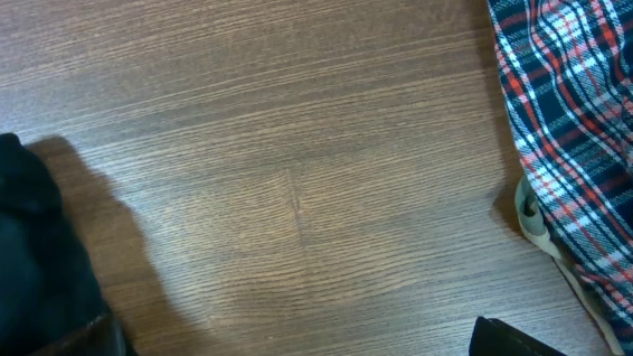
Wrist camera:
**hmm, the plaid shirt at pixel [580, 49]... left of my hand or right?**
Right.

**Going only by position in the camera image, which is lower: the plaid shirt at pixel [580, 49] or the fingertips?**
The fingertips.

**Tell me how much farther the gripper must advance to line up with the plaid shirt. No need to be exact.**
Roughly 8 inches.

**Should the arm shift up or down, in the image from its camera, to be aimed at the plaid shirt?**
Up.

